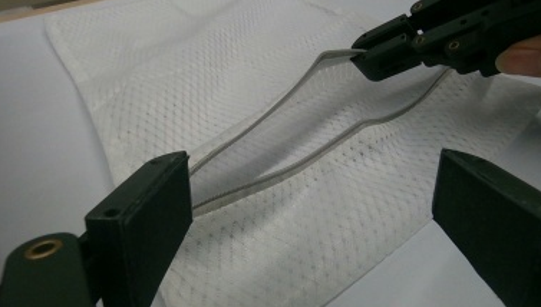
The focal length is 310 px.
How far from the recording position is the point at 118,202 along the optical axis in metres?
0.071

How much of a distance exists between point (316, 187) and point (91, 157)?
0.457 feet

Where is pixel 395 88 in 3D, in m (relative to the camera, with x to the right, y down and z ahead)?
(0.098, -0.051, 0.241)

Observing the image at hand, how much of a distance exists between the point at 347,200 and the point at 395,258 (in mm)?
38

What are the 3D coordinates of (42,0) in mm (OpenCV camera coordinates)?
(-830, -556, 1143)

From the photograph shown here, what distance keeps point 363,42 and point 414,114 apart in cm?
6.2

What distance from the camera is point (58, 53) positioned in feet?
0.940

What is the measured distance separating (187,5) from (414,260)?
0.358 m

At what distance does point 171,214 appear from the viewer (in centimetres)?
8.7

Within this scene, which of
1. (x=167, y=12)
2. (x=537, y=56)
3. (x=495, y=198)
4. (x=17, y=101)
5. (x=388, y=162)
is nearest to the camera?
(x=495, y=198)

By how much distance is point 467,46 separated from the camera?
0.518 feet

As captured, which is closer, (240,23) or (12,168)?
(12,168)

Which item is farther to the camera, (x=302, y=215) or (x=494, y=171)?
(x=302, y=215)

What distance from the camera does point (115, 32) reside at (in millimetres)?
317

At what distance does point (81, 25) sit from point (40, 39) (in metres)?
0.041

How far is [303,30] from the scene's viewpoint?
314mm

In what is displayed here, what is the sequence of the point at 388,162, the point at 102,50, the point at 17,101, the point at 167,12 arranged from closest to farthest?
1. the point at 388,162
2. the point at 17,101
3. the point at 102,50
4. the point at 167,12

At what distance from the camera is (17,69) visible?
0.269 m

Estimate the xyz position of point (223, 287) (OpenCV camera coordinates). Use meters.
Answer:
(-0.021, 0.059, 0.138)

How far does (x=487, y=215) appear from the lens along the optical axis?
7.4 cm

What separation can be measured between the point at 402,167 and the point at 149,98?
18.4cm

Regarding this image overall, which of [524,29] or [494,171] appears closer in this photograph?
[494,171]

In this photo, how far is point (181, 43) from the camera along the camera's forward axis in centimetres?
29.7
